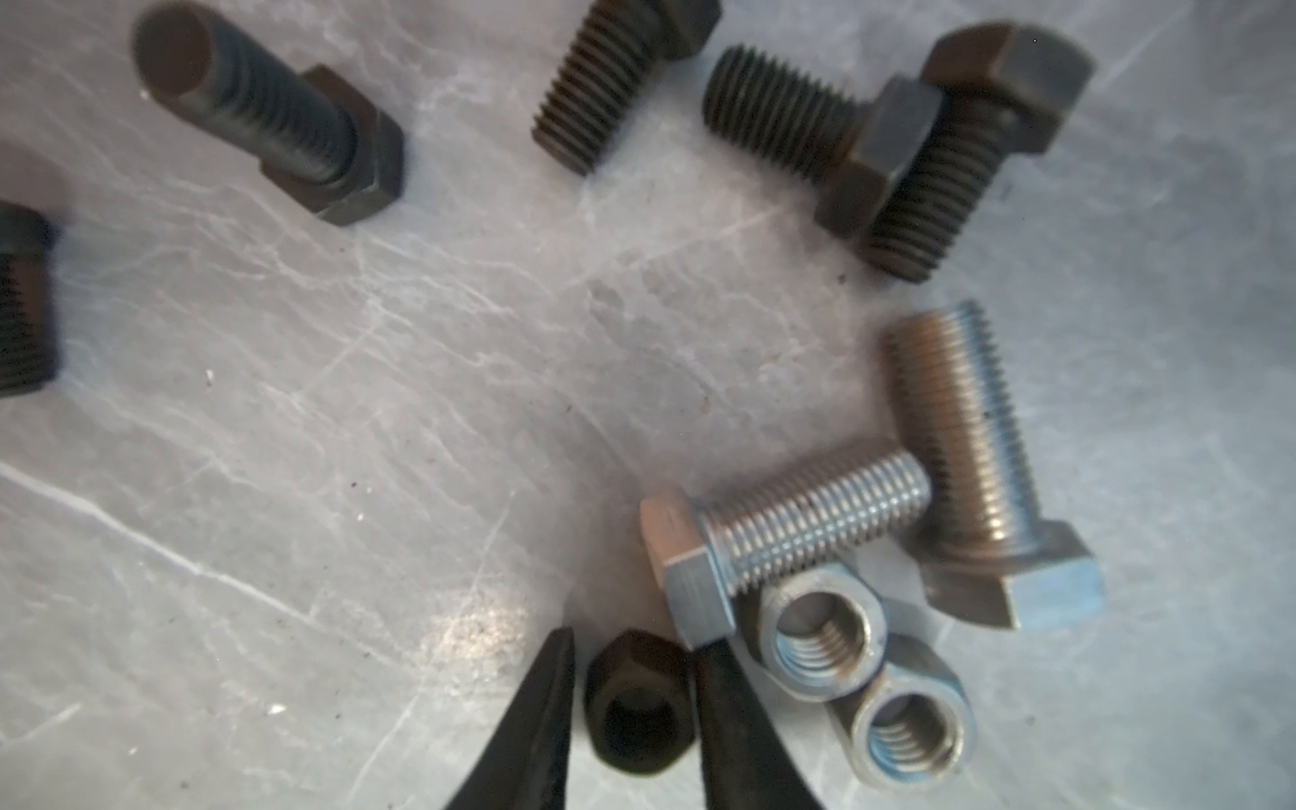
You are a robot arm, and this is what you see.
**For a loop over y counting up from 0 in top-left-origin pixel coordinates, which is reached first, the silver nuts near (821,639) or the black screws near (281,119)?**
the black screws

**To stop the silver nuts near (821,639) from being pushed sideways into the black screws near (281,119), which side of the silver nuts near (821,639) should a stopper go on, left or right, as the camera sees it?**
left

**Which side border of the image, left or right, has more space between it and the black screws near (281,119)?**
right

